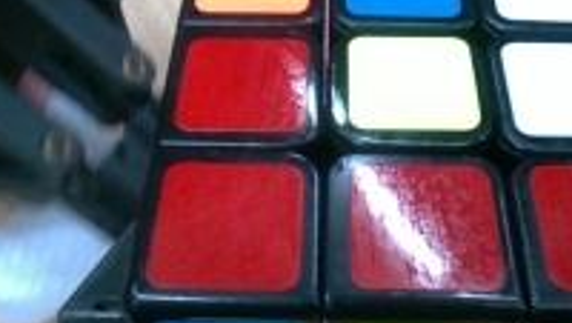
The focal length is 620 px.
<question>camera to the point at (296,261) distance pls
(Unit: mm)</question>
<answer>53mm.</answer>
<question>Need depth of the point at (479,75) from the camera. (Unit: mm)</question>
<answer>65mm.</answer>
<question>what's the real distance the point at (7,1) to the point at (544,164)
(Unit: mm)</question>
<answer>114mm.</answer>
